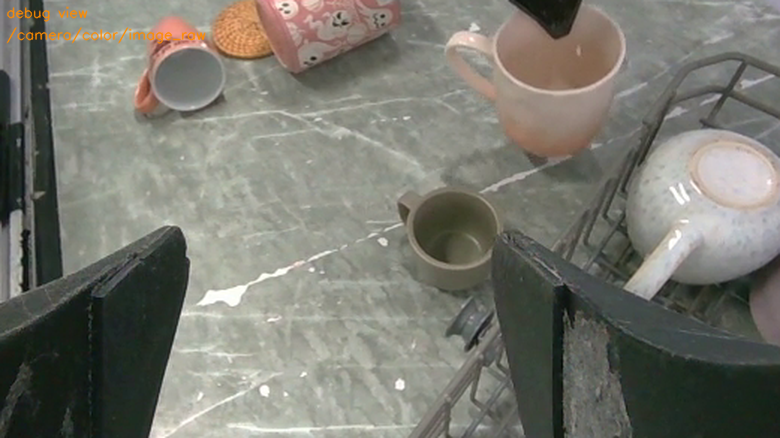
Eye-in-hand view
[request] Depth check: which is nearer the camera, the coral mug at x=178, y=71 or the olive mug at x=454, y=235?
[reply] the olive mug
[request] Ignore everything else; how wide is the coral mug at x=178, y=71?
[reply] 6.8 cm
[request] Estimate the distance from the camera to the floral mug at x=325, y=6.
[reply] 53.0 cm
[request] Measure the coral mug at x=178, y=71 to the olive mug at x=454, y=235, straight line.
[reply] 29.5 cm
